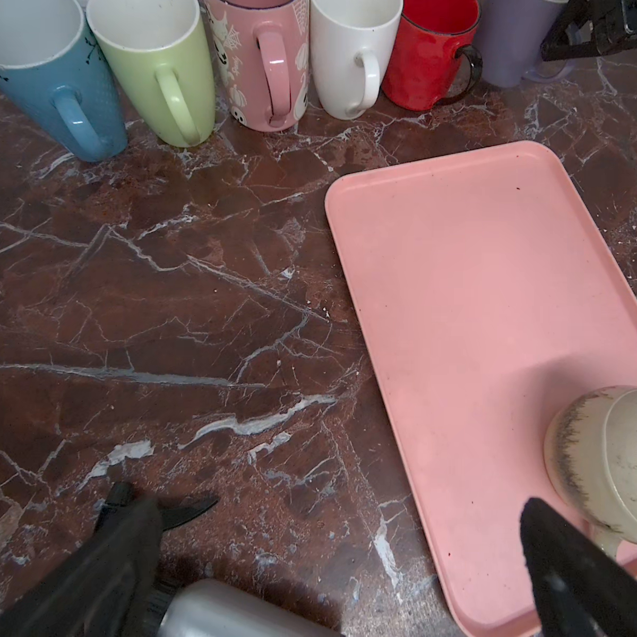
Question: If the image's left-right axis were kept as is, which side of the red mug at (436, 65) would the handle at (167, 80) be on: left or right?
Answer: left

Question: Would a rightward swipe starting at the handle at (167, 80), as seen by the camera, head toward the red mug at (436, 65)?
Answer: yes

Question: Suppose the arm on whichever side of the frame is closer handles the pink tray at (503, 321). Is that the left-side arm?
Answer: no

